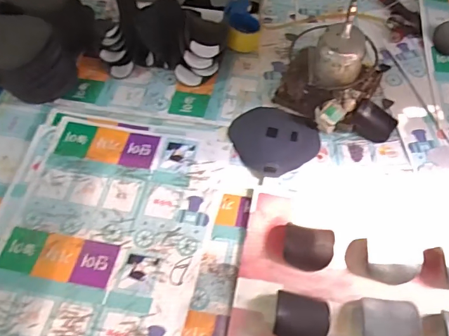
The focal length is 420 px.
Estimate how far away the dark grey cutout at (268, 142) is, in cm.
90.4
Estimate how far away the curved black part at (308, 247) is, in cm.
77.2
